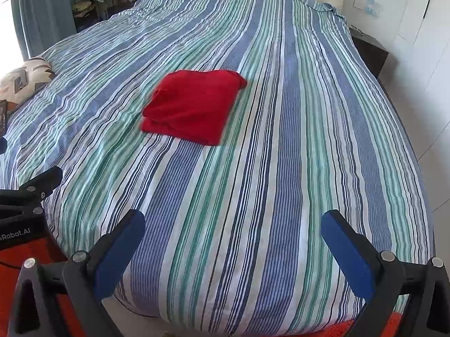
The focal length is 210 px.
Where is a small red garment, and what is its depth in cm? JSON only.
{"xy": [190, 105], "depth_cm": 44.3}
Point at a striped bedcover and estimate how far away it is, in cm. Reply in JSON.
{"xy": [232, 255], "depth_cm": 29.5}
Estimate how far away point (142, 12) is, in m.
1.203
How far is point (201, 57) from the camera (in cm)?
67.4
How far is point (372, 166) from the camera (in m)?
0.415
